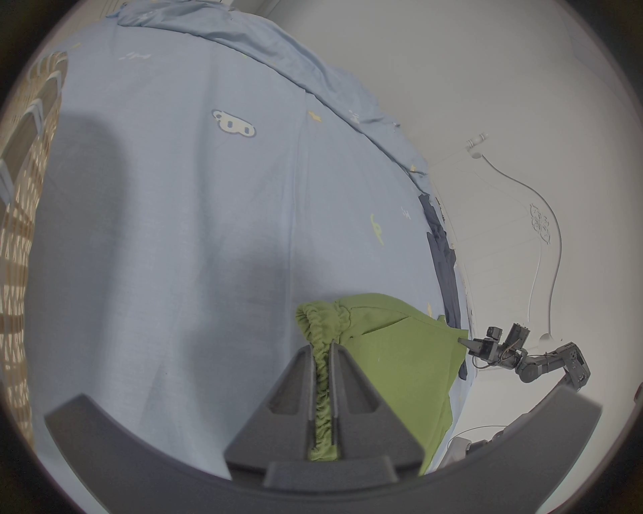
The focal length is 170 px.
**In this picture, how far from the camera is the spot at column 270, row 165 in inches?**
about 6.2 inches

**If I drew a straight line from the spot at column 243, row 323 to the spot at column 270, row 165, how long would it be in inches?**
about 5.7 inches

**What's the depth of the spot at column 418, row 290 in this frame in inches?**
about 12.3 inches

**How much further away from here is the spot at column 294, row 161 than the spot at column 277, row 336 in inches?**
about 2.8 inches

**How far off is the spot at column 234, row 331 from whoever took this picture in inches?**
about 3.8 inches

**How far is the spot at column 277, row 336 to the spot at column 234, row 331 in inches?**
about 1.2 inches

